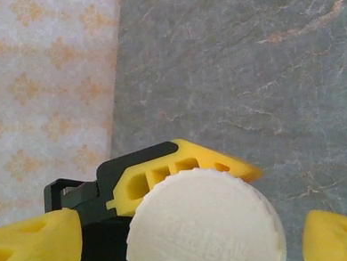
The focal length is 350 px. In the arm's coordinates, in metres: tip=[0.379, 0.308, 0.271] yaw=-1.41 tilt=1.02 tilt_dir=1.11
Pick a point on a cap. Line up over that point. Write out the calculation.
Cap: at (206, 242)
Where the gripper would land: (192, 227)
Offset right in the image ~ 0.006 m
Offset up in the image ~ -0.003 m
Image right, in the arm's axes = (cos(yaw), sin(yaw)) = (cos(-1.41), sin(-1.41)) = (0.160, -0.987)
Image up, in the arm's axes = (-sin(yaw), cos(yaw)) = (0.987, 0.160)
Move = offset right * image right + offset up * image up = 0.006 * (0.160, -0.987) + (-0.003) * (0.987, 0.160) = (-0.002, -0.006) m
New position = tip + move = (0.379, 0.308) + (-0.002, -0.006) = (0.377, 0.302) m
Distance to move = sqrt((-0.002)**2 + (-0.006)**2) = 0.006 m
Lined up before moving (within 0.02 m)? 0.006 < 0.02, so yes
